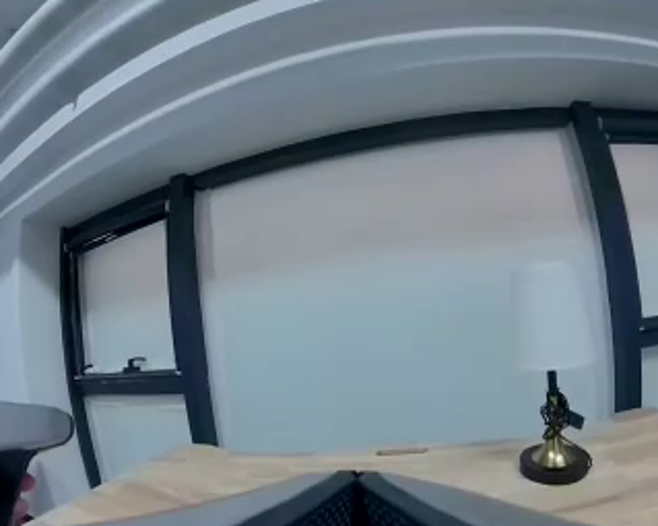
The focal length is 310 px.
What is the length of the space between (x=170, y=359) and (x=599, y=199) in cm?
176.5

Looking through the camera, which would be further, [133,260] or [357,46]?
[133,260]

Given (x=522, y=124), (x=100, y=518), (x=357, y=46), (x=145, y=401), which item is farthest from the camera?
(x=145, y=401)

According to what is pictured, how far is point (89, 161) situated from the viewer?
45.08 inches

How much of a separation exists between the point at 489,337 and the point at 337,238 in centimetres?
62.8

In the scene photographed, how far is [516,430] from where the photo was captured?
0.833 meters

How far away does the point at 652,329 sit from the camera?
713 millimetres

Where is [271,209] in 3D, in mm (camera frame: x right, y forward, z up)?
(-222, 1218, 208)

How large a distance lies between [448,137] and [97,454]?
224.0cm

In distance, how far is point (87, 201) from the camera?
1.305m

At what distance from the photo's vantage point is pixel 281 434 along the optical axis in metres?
1.052

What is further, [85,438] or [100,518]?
[85,438]

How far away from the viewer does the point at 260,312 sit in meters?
1.155

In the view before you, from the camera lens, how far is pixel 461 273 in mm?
985

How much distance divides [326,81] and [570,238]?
3.061 ft

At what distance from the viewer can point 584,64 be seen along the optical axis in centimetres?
71.9

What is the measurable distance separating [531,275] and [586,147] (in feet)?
2.844

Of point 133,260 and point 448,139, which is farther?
point 133,260

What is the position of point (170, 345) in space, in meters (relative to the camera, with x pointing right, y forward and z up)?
(-0.688, 1.250, -0.332)

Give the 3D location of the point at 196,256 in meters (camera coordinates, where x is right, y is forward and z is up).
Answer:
(-0.546, 1.275, 0.036)

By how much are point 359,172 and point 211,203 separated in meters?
0.625

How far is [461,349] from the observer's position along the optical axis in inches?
36.93

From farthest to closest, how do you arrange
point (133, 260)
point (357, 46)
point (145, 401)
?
point (133, 260) > point (145, 401) > point (357, 46)
